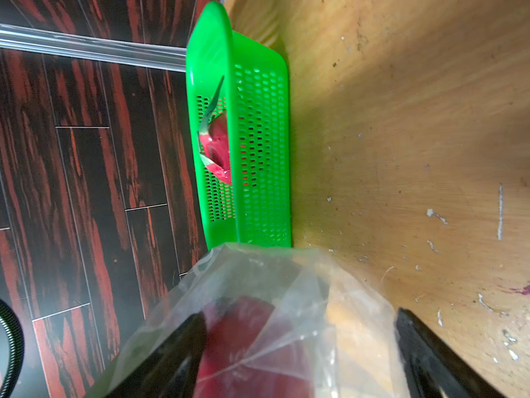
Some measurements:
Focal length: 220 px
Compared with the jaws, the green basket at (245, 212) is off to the left.
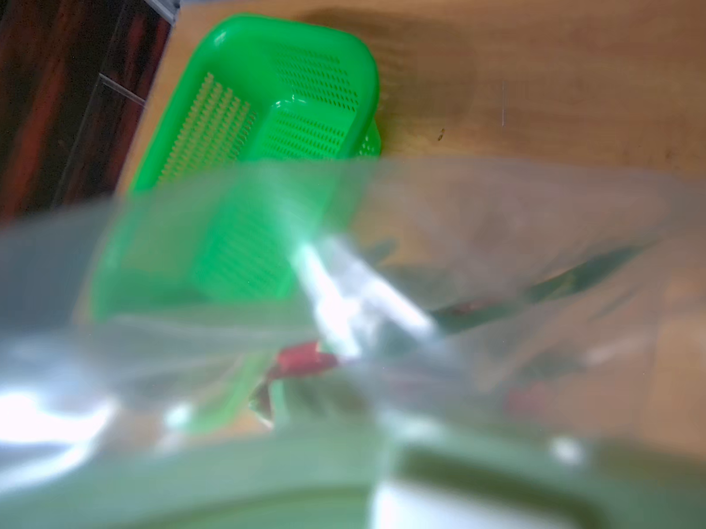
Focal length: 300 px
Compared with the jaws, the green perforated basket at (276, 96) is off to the left.
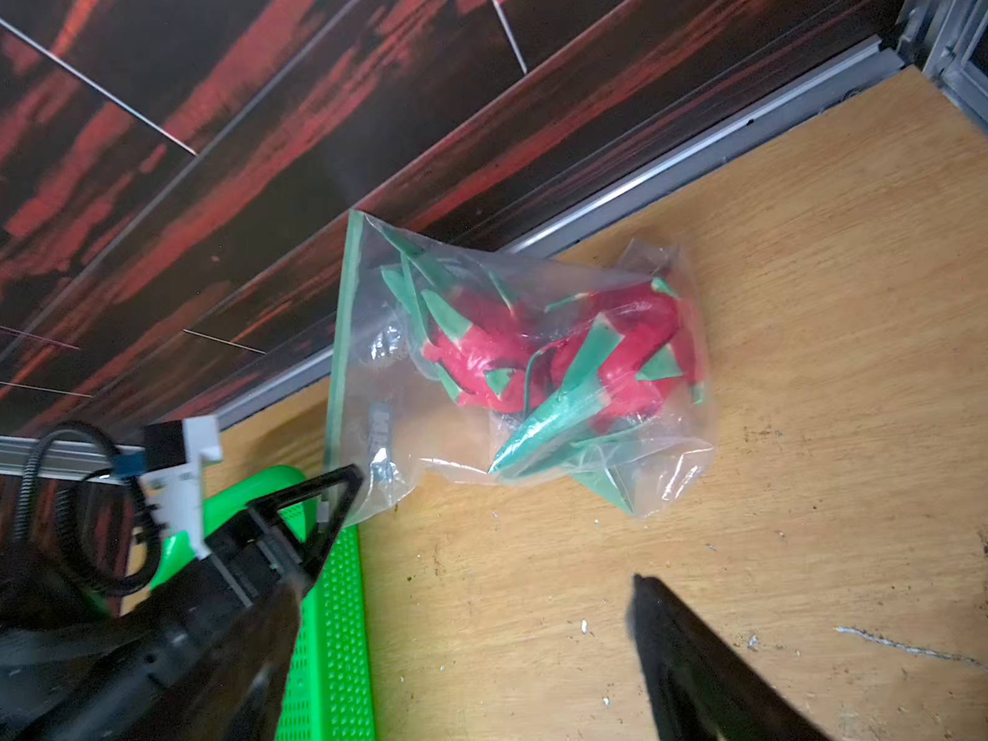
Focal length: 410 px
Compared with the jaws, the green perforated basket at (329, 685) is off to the left.
